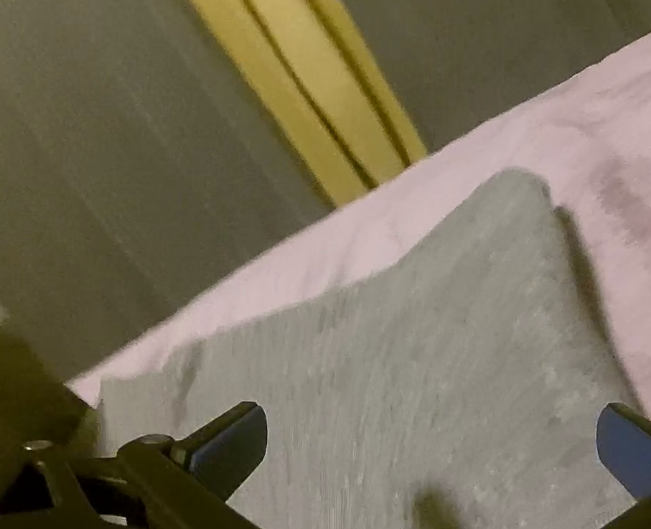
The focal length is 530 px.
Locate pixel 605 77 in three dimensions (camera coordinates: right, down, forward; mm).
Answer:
(247, -175, 416)

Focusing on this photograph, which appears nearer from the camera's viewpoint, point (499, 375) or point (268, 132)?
point (499, 375)

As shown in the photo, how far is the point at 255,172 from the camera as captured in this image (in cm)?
125.1

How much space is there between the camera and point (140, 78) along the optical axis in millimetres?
1169

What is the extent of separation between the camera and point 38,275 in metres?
1.434

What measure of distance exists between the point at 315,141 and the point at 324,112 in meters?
0.070

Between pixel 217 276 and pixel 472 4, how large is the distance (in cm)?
90.7

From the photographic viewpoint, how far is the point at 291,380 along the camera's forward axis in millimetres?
305

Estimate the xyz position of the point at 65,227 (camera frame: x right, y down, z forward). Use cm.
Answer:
(-72.9, -10.4, 135.6)

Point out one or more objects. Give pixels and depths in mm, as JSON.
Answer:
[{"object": "grey ribbed pants", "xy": [423, 371], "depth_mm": 239}, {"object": "yellow strip", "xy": [251, 12], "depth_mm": 1093}]

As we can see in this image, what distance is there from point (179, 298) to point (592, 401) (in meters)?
1.344

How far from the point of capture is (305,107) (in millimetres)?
1176

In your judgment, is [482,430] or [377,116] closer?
[482,430]

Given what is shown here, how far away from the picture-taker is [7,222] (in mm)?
1365

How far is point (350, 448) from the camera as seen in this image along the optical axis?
0.244m

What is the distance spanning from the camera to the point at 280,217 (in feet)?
4.252

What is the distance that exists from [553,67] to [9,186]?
1.454 metres
